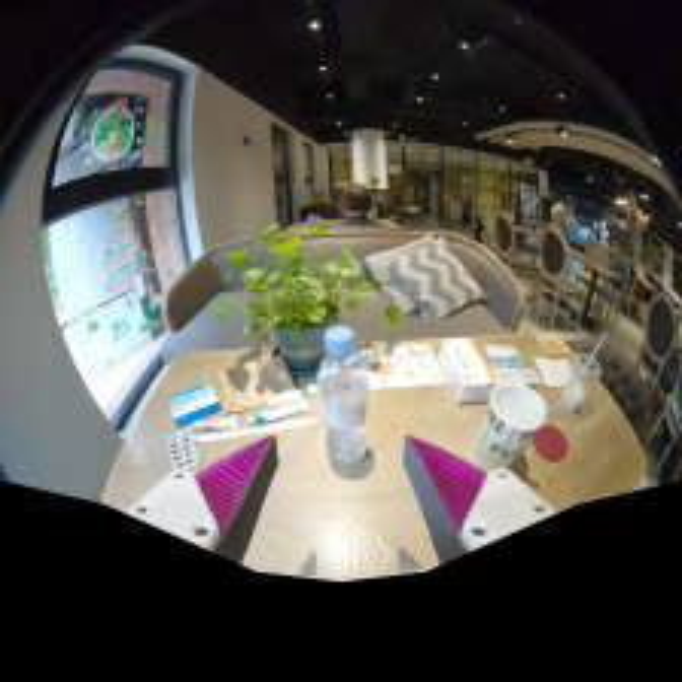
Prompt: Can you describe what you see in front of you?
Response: I see a wooden table in a café-like room, holding a potted plant, a water bottle, cups, small boxes and papers, with a cushioned sofa behind it and my two gripper fingers in front.

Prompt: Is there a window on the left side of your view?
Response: Yes, there is.

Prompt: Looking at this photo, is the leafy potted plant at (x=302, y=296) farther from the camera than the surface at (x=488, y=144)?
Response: no

